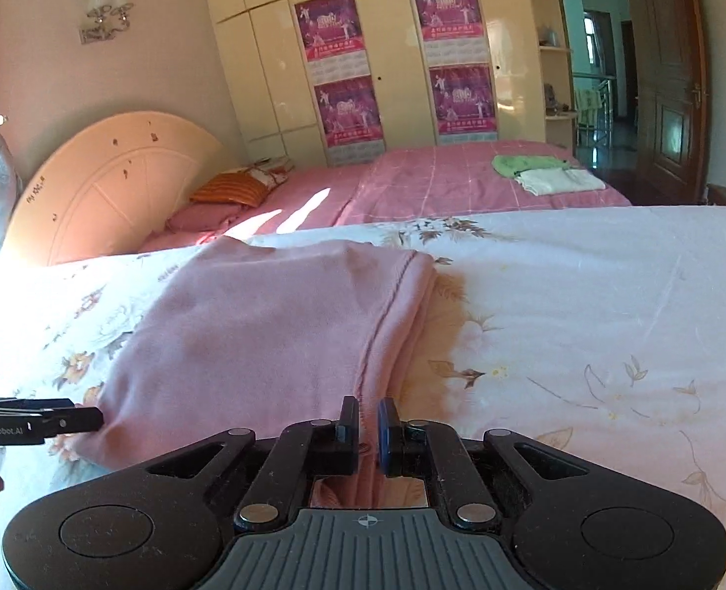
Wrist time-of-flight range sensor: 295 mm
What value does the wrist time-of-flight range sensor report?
295 mm

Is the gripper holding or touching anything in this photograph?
The gripper's fingers are at the near edge of a folded pink cloth, but it is not clear whether they are touching or holding it.

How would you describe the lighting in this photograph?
The room is lit by daylight, with bright patches of sunlight falling across part of the scene.

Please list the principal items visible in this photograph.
The view includes a black gripper, a folded pink cloth, a white floral sheet, a bed with a pink cover and a curved headboard, an orange striped pillow, folded green and white cloths, purple posters on pale cabinets, and a brown door.

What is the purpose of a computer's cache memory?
Cache memory stores frequently used data close to the processor so that it can be accessed more quickly.

Between the white cloth at x=556, y=181 and the green cloth at x=527, y=165, what's closest to the camera? Reply in plain English.
It's the white cloth.

